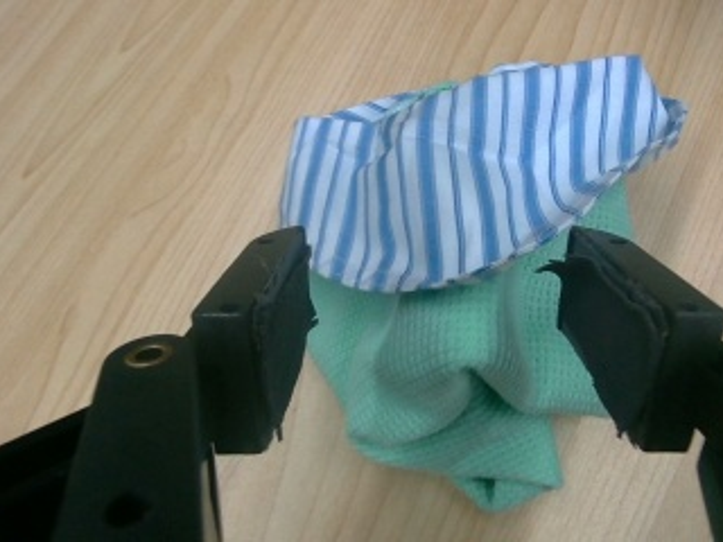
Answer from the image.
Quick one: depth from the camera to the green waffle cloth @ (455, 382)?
around 123 millimeters
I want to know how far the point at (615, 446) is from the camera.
around 153 millimeters
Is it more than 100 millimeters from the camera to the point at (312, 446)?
yes
